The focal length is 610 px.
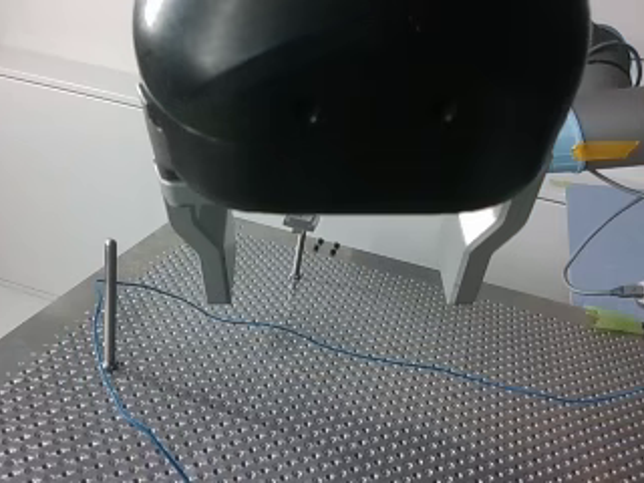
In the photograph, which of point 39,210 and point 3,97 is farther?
point 39,210

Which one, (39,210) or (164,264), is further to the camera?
(39,210)

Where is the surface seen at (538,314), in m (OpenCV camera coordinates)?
(0.333, 0.114, 0.958)

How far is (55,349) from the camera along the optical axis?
0.681 metres

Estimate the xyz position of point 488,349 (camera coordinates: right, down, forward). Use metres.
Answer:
(0.226, 0.147, 0.843)

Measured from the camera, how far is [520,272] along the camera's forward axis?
1.471m

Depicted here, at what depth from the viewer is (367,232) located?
1536 millimetres

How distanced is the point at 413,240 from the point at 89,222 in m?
0.941

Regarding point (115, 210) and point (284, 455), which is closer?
point (284, 455)

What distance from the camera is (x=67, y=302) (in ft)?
2.521

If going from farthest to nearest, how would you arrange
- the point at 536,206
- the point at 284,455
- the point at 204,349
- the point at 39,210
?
the point at 39,210
the point at 536,206
the point at 204,349
the point at 284,455

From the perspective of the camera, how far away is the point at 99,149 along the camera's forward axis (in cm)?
166.2

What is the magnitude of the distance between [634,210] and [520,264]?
267 mm

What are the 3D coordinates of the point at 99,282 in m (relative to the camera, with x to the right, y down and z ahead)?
(-0.304, 0.056, 0.824)

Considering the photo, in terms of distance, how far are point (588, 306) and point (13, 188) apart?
157.8 centimetres

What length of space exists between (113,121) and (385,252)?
79.7 centimetres

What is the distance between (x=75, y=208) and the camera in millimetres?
1759

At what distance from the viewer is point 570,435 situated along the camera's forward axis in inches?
27.74

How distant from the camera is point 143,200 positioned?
1.688m

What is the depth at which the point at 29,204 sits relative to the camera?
179.6 centimetres

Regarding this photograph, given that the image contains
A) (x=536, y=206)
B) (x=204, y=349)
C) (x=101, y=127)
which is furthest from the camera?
(x=101, y=127)

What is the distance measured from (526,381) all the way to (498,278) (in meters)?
0.728

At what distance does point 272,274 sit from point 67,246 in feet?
3.709
